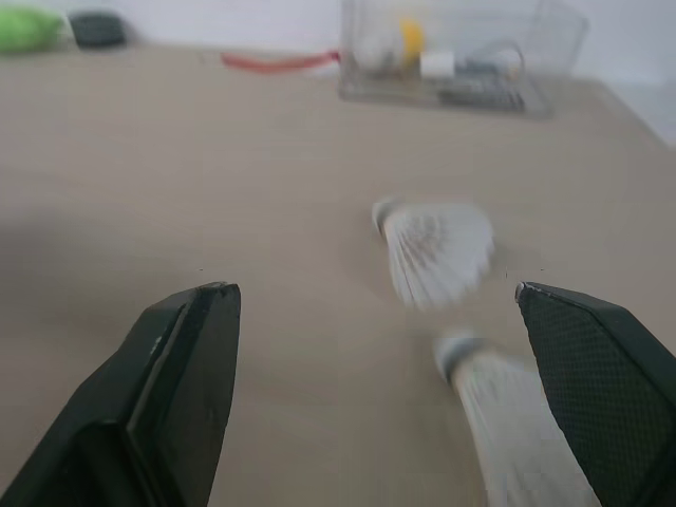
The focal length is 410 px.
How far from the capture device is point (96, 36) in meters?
0.575

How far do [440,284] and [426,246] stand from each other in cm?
2.1

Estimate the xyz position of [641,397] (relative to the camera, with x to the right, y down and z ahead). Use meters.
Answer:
(0.046, 0.021, 0.062)

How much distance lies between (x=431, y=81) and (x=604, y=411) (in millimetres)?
469

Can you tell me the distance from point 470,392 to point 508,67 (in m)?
0.440

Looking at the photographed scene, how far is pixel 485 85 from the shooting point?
470 millimetres

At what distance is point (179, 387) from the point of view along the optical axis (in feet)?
0.203

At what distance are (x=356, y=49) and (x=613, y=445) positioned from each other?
0.485 meters

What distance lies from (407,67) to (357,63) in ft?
0.189

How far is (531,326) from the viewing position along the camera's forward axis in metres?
0.098

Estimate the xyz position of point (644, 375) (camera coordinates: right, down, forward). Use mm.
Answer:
(46, 18, 62)

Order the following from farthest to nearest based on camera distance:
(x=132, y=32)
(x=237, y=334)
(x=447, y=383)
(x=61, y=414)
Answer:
(x=132, y=32), (x=447, y=383), (x=237, y=334), (x=61, y=414)

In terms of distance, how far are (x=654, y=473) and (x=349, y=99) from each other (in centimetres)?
45.3

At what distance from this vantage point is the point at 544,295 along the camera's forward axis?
0.091 m

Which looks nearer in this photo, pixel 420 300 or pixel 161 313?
pixel 161 313

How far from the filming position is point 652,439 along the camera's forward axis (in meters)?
0.060

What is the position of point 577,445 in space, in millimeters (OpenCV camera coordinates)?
(45, 36, 78)

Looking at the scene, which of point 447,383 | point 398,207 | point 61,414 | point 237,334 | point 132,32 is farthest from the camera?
point 132,32

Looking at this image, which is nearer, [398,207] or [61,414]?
[61,414]

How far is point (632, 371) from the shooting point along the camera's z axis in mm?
64

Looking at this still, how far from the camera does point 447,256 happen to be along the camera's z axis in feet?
0.690

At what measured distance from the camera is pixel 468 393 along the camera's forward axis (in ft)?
0.499

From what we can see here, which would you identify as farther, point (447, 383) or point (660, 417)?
point (447, 383)
